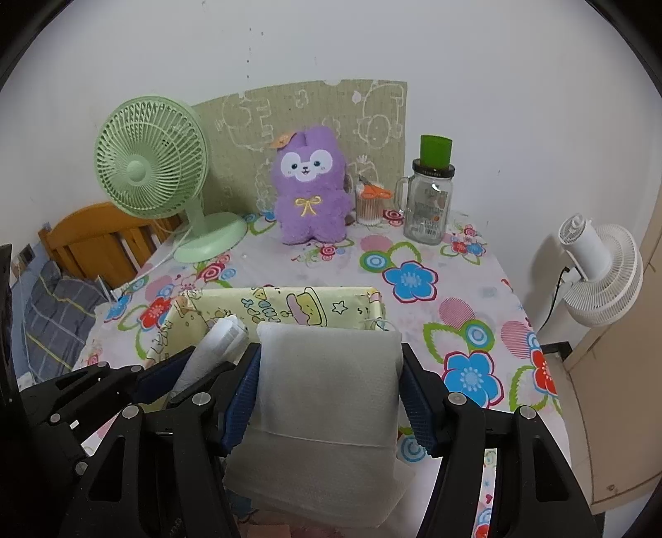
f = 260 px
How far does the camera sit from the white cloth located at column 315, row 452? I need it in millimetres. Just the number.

80

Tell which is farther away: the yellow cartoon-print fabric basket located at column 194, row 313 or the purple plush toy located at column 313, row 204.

purple plush toy

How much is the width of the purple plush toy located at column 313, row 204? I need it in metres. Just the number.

0.116

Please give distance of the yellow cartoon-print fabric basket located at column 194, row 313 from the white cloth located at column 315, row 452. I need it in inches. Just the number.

8.2

